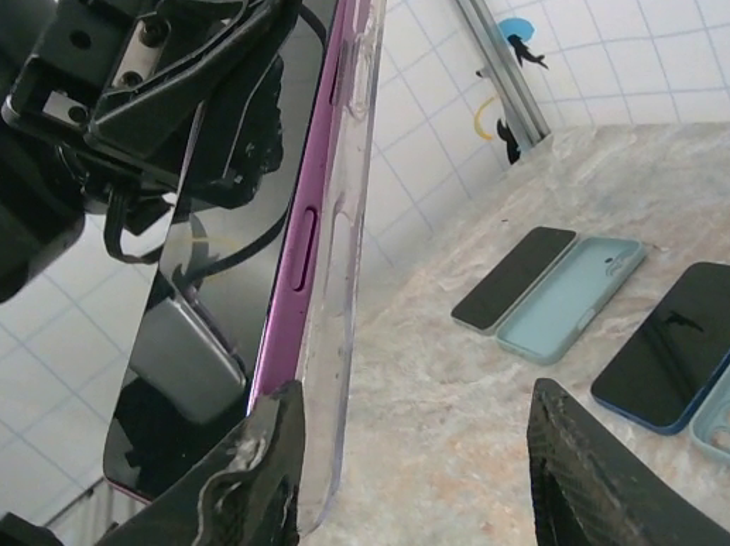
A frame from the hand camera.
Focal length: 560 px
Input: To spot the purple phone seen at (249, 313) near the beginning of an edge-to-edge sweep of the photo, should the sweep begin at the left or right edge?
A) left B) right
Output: A)
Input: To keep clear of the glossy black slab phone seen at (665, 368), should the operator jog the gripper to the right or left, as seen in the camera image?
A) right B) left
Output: B)
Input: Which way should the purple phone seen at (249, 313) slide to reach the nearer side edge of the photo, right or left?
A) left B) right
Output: A)
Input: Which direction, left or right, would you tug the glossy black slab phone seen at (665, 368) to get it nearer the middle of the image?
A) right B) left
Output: B)
